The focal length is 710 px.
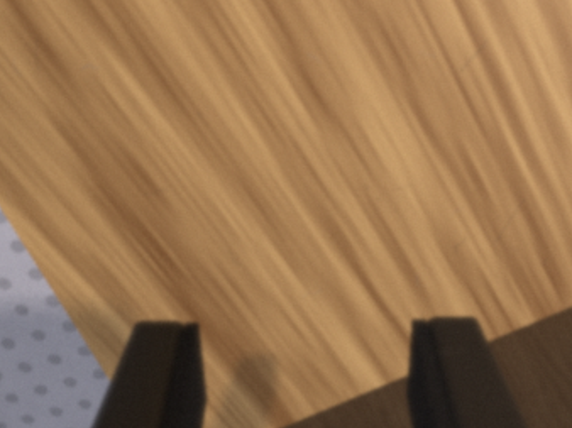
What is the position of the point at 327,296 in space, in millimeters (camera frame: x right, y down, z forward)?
(13, 25, 221)

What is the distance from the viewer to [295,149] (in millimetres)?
194

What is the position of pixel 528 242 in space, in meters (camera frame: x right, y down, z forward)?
(0.072, 0.008, 0.211)

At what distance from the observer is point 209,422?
0.820ft

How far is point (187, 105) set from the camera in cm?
18.7

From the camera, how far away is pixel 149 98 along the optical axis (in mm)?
186

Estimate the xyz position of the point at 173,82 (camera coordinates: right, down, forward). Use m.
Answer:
(-0.029, -0.034, 0.183)

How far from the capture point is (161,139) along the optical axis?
0.192m

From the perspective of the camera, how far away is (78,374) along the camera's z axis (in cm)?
23.7

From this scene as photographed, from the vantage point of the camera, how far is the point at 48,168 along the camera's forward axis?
0.645 ft

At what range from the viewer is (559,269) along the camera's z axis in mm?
217

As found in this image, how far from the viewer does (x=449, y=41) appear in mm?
178
